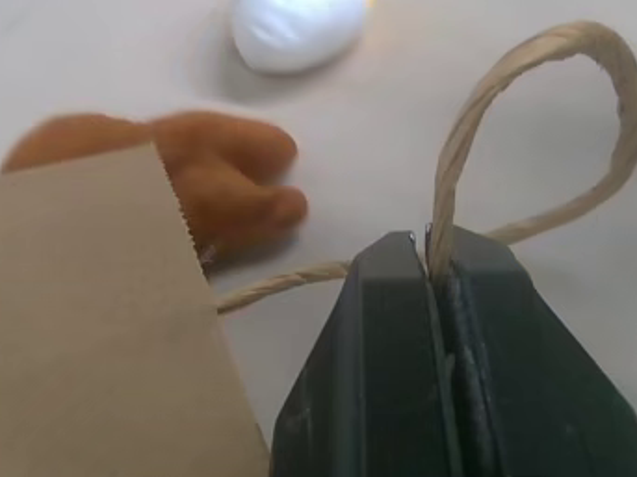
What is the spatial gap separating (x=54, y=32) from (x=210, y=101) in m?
0.124

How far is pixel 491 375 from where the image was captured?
0.210 ft

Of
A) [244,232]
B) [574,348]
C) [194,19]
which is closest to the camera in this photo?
[574,348]

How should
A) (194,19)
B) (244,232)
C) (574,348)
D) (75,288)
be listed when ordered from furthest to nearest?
(194,19) > (244,232) > (75,288) > (574,348)

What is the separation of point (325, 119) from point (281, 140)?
0.121 feet

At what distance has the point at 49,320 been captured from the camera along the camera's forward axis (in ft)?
0.387

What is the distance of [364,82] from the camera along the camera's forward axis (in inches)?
12.91

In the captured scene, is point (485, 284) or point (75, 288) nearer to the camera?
point (485, 284)

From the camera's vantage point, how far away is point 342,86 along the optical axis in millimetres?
327

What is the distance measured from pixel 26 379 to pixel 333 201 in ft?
0.555

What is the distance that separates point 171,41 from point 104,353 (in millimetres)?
288

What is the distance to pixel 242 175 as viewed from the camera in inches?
10.63

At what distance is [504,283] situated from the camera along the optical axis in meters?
0.075

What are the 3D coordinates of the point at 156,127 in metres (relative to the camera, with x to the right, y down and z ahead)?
(-0.057, -0.040, 0.264)

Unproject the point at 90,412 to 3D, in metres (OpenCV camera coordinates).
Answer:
(-0.032, 0.024, 0.104)

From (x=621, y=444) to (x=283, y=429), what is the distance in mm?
29

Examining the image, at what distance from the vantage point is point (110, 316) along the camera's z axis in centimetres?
11.8

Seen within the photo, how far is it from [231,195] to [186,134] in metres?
0.035

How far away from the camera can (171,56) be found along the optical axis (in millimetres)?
362

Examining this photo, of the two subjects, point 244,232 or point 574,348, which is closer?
point 574,348

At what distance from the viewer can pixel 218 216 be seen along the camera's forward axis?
0.798 ft

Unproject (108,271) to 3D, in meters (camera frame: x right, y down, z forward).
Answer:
(-0.035, 0.006, 0.125)
